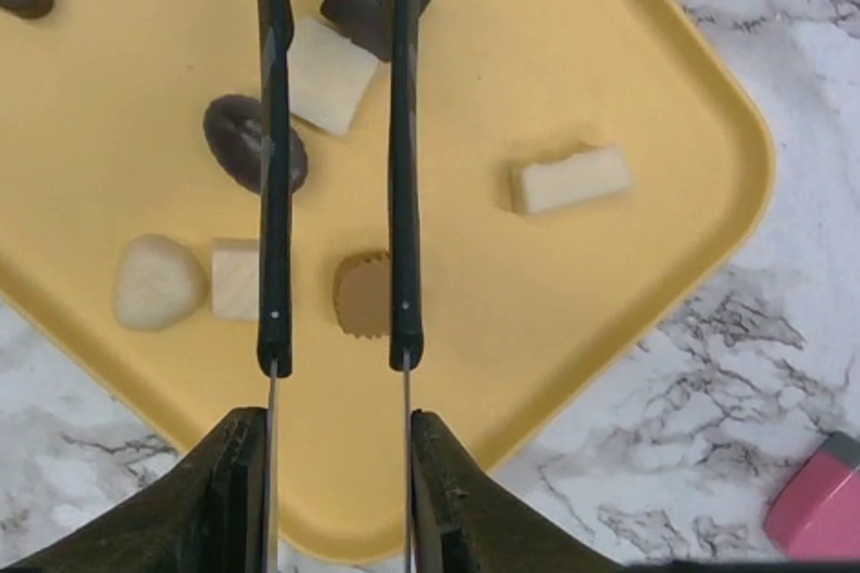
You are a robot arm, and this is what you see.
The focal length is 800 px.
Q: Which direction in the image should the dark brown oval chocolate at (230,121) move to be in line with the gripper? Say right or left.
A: right
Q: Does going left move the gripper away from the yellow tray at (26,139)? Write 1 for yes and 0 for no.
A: 0
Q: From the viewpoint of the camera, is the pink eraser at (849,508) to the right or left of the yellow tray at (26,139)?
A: right
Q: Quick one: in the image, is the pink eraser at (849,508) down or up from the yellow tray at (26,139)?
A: down
